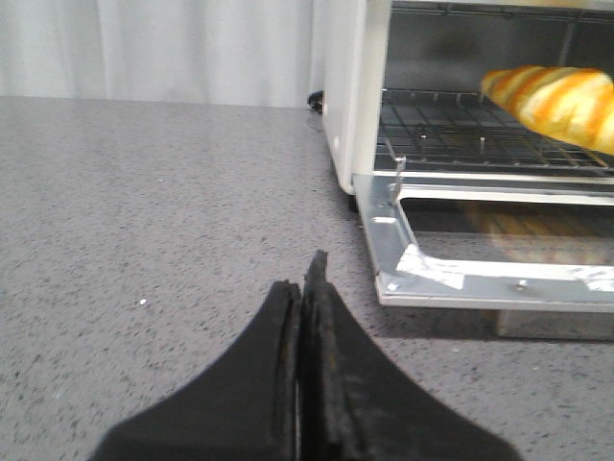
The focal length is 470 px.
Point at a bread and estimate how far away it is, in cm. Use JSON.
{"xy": [563, 103], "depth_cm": 37.7}
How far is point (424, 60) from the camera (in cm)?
59.0
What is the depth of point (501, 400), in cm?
24.3
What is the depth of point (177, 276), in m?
0.327
